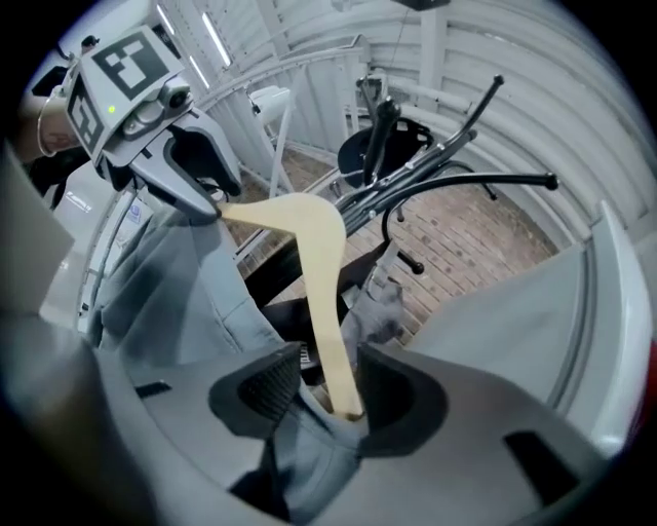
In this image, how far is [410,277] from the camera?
0.642 metres

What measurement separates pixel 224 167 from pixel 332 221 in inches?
5.34

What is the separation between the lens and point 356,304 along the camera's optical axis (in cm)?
16.1

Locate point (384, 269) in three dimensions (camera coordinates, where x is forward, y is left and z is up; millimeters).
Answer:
(196, -72, -10)

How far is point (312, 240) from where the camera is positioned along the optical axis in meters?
0.137

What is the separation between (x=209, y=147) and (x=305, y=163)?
1.162 metres

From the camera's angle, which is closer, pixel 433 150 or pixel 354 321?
pixel 354 321

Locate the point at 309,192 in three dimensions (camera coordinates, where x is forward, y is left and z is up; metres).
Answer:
(0.804, 0.109, 0.381)

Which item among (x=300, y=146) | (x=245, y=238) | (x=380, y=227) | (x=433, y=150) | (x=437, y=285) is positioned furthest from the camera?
(x=300, y=146)

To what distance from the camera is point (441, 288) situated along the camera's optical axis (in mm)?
596

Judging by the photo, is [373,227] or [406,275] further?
[373,227]

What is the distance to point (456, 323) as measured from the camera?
293mm

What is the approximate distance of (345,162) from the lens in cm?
27.4

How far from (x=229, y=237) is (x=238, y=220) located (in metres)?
0.811

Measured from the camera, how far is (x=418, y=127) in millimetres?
295

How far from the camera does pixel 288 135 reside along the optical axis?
1.060 meters

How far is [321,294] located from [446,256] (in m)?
0.766
